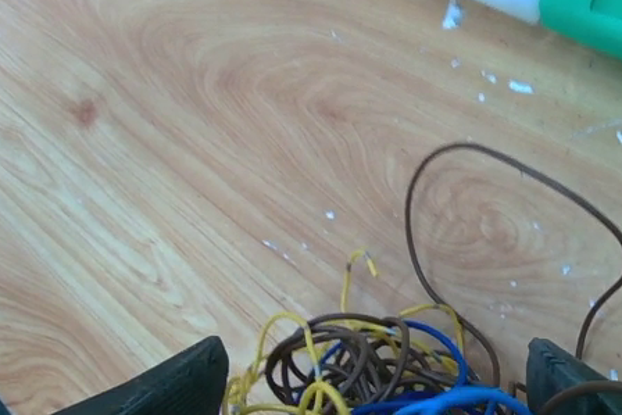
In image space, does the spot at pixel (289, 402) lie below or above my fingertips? below
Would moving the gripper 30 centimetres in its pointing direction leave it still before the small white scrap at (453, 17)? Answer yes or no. no
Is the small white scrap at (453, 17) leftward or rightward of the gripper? right
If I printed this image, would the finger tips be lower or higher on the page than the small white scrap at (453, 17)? lower
